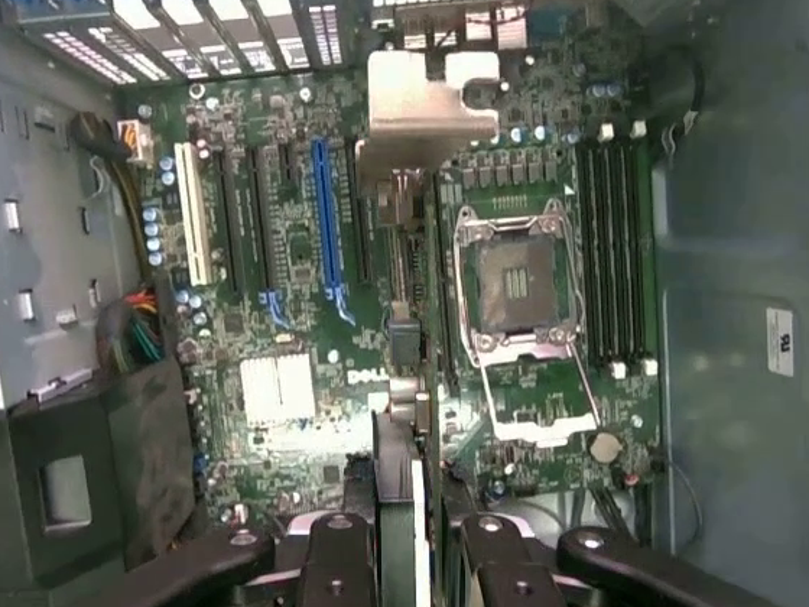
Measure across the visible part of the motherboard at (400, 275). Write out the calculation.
Physical span ≈ 30.3 cm
Edge pixels: (177, 310), (650, 238)
Span in the image = √((650 − 177)² + (310 − 238)²) = 478 px
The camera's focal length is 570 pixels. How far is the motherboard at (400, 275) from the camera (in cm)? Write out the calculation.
Distance = focal length × physical span / span in the image = 570 × 30.3 / 478 = 36.1 cm
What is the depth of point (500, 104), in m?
0.354
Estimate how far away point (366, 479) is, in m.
0.138
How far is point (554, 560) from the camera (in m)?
0.101
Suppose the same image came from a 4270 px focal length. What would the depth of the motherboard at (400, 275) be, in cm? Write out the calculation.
Distance = focal length × physical span / span in the image = 4270 × 30.3 / 478 = 270.7 cm
